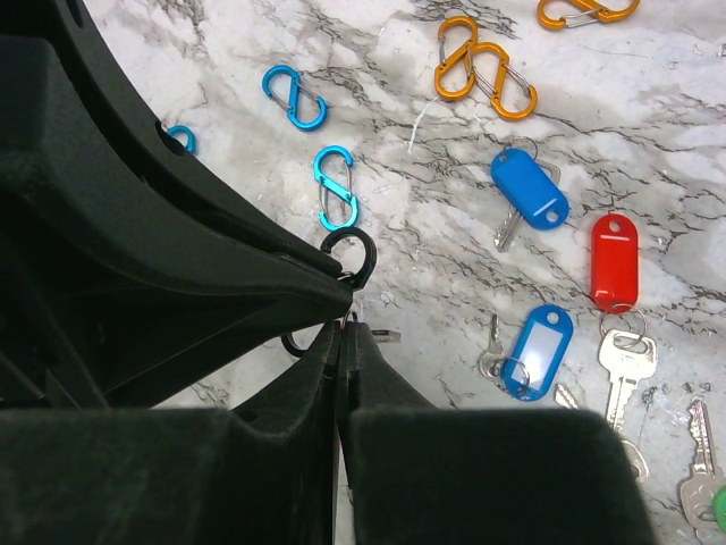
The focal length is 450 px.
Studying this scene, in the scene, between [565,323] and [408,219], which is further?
[408,219]

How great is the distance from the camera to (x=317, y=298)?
13.5 centimetres

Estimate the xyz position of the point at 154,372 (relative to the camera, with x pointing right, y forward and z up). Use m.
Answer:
(-0.059, 0.125, -0.028)

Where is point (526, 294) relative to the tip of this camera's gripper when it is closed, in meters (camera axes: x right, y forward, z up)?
(0.088, 0.075, 0.008)

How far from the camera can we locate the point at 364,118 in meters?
0.261

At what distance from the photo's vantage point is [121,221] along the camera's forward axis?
0.065 metres

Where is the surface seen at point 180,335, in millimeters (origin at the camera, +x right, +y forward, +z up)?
(-47, 114, -16)

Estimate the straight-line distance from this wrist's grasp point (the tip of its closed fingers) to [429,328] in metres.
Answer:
0.093

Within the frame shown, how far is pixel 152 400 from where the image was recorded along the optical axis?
12.5 centimetres

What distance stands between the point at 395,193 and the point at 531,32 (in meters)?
0.118

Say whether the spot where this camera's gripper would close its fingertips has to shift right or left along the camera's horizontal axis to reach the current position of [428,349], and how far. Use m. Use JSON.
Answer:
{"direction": "right", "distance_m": 0.039}

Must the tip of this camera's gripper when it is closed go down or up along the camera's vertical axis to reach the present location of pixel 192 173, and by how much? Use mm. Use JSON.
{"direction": "up", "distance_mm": 41}

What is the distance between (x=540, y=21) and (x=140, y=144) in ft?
0.795

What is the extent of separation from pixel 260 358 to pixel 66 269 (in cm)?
18.3

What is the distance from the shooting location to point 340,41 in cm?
27.4

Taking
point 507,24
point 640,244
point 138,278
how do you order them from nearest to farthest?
1. point 138,278
2. point 640,244
3. point 507,24

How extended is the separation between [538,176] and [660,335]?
0.095 meters

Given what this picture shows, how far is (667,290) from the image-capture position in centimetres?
21.0

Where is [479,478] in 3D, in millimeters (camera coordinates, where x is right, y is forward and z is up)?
(8, 31, -14)

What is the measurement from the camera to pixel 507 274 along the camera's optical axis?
228 mm

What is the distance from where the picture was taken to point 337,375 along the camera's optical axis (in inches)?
3.79

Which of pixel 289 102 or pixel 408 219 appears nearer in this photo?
pixel 408 219

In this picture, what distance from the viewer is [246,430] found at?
0.036m

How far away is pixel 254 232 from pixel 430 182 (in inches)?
5.90

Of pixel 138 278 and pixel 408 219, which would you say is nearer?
pixel 138 278

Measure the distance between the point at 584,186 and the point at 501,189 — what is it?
4.1 centimetres

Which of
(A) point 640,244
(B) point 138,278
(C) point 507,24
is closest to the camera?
(B) point 138,278
